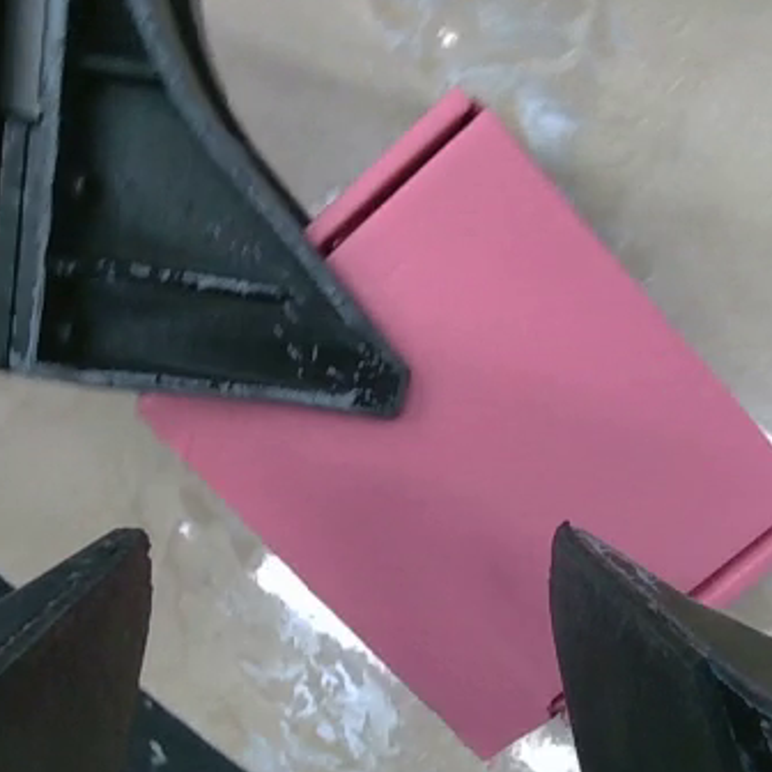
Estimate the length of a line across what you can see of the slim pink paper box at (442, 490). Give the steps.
Physical size ≈ 10.1 cm
Opposite edges: (325, 601), (646, 299)
Size in pixels = √((646 - 325)² + (601 - 299)²) = 441 px
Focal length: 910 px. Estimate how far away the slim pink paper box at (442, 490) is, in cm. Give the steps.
Depth = focal length · physical size / size in pixels = 910 · 10.1 / 441 = 20.8 cm
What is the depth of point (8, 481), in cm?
36.5
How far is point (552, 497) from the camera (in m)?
0.21
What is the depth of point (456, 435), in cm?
20.6
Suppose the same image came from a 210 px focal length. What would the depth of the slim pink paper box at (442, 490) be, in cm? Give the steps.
Depth = focal length · physical size / size in pixels = 210 · 10.1 / 441 = 4.8 cm
